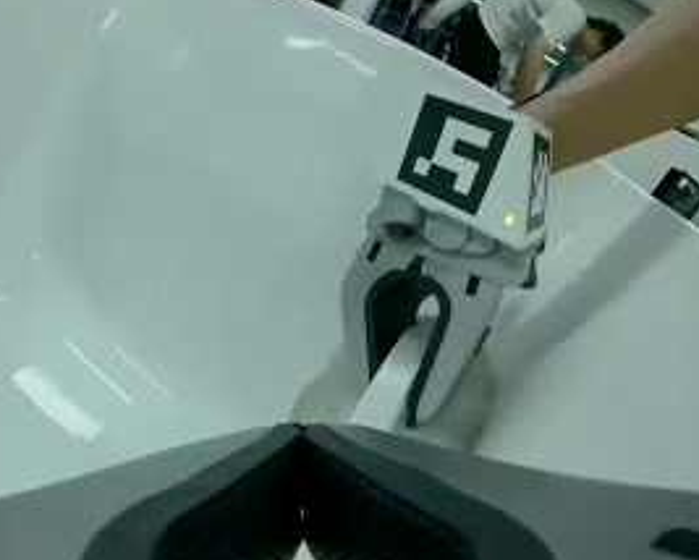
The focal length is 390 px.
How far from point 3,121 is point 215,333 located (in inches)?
13.77

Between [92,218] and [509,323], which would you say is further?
[92,218]

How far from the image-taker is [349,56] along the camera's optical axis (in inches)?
13.60

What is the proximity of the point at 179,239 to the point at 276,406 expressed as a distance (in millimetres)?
215

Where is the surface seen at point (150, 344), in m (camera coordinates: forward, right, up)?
(0.439, -0.236, -0.082)

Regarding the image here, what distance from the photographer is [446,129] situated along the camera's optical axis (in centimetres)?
19.4

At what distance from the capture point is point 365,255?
0.26 meters

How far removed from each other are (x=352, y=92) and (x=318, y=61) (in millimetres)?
48

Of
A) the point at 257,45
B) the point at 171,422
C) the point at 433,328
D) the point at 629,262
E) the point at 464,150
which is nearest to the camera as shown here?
the point at 464,150

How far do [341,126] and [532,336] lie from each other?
0.849ft

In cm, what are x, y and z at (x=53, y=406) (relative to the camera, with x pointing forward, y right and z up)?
(36.1, -32.0, -15.0)

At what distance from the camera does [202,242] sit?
405 mm

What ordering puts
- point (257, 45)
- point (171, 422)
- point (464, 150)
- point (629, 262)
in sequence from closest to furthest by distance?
point (464, 150)
point (629, 262)
point (257, 45)
point (171, 422)

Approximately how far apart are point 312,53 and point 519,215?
279 mm

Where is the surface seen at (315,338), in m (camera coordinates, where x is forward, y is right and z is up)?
(0.405, -0.034, -0.061)

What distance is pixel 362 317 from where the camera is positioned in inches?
10.14

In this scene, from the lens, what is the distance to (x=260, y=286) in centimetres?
40.4

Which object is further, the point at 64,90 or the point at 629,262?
the point at 64,90

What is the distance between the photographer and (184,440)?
41.0 cm

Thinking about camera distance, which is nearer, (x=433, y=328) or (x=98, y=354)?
(x=433, y=328)

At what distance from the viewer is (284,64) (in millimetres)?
356

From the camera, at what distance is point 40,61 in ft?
1.07

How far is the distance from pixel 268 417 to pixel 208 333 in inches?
4.56
